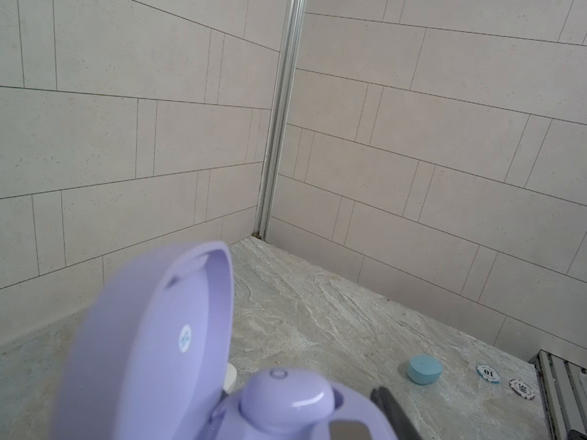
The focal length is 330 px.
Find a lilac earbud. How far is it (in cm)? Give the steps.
Location: (287, 399)
Endpoints: (241, 400), (334, 400)
Apparent size = 334 - 241 = 93 px
True size ≈ 2.2 cm
Depth = focal length * true size / apparent size = 330 * 2.2 / 93 = 7.8 cm
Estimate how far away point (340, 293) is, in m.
0.762
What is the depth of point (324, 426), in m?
0.073
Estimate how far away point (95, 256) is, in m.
0.579
